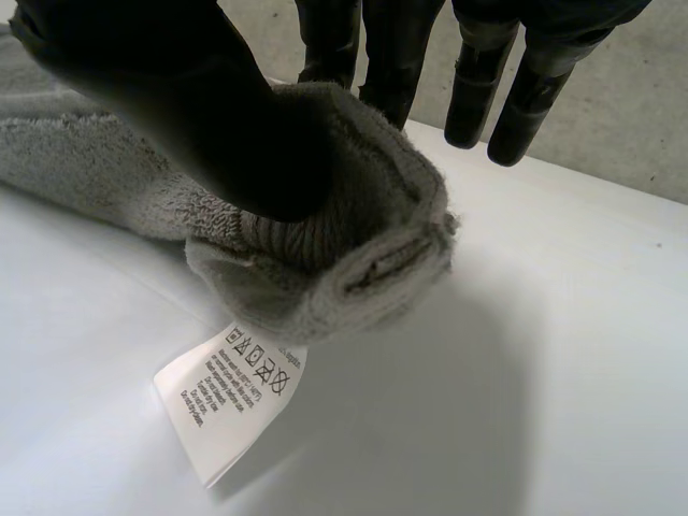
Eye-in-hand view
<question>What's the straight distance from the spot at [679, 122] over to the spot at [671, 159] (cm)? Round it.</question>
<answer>4 centimetres</answer>
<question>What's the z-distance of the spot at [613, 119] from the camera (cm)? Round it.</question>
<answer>52 centimetres</answer>
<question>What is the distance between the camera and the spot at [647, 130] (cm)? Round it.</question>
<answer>50 centimetres</answer>
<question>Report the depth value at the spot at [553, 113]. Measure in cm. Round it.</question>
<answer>55 centimetres</answer>
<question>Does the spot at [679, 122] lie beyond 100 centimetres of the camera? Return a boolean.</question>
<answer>false</answer>
